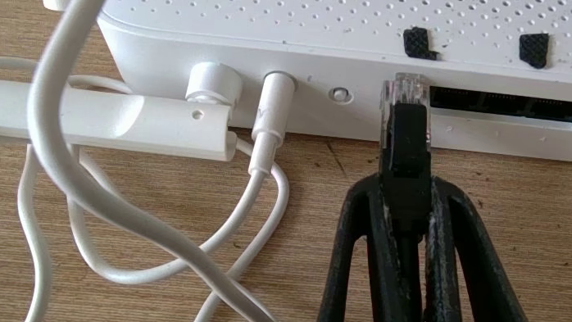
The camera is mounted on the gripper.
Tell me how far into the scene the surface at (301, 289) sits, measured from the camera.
5.6 inches
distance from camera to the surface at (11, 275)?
5.8 inches
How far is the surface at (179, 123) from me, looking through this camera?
5.5 inches
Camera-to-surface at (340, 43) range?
5.6 inches
